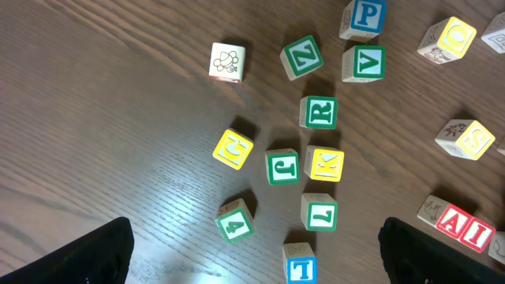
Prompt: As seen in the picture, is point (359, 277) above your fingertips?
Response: no

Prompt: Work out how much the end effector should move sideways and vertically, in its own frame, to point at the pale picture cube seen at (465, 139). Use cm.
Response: right 20.9 centimetres, then down 3.5 centimetres

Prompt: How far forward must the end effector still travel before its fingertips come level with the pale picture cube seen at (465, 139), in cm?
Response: 15.6 centimetres

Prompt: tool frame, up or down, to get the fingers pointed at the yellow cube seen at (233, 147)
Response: down

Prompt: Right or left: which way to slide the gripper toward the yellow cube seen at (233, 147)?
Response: left

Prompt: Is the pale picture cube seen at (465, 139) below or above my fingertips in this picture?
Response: above

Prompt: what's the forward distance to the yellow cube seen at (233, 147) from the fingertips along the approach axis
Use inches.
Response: 5.8 inches

